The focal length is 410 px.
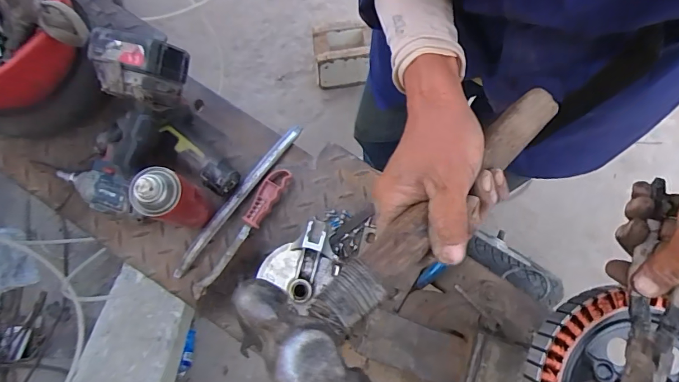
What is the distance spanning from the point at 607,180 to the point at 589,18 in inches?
56.26

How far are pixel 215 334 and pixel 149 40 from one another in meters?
1.044

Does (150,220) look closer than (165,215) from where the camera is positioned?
No

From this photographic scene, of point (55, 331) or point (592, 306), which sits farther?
point (55, 331)

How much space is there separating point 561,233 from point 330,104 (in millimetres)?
957

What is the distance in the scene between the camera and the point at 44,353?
1177 millimetres

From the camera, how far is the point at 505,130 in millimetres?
328

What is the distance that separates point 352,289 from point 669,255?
24.0 centimetres

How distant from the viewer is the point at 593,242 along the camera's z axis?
4.667 feet

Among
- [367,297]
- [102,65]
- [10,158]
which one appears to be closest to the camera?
[367,297]

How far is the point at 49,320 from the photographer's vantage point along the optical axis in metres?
1.291

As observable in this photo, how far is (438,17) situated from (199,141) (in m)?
0.411

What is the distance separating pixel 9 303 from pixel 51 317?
0.161m

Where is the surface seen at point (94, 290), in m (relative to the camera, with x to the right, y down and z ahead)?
(-0.818, 0.331, 1.356)

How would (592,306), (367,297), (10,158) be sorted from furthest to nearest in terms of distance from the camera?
(10,158) > (592,306) > (367,297)

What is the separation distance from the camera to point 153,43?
52.4 centimetres

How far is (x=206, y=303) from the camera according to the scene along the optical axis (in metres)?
0.575

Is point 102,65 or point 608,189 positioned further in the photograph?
point 608,189

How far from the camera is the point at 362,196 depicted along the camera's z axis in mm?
630

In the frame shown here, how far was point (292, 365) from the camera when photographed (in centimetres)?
23.7

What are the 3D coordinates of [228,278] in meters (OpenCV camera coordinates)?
(-0.159, 0.124, 0.582)

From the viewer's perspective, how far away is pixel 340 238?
23.99 inches

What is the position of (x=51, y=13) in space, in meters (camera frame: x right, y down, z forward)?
(-0.375, -0.232, 0.530)
